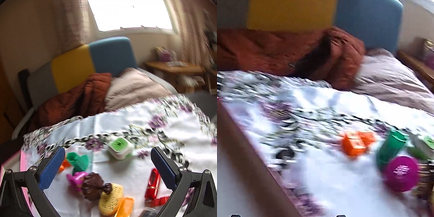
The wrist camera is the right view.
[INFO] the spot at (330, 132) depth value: 366 millimetres
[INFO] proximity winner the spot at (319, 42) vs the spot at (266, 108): The spot at (266, 108)
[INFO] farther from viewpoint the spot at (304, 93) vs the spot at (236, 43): The spot at (236, 43)
